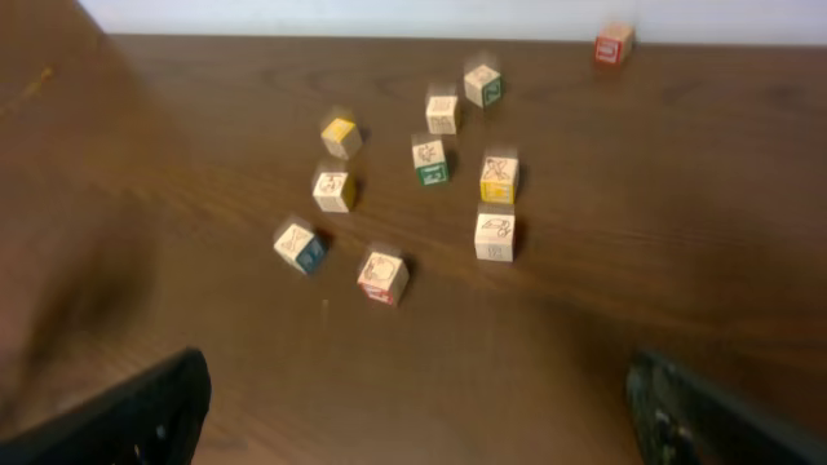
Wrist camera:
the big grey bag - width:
not visible
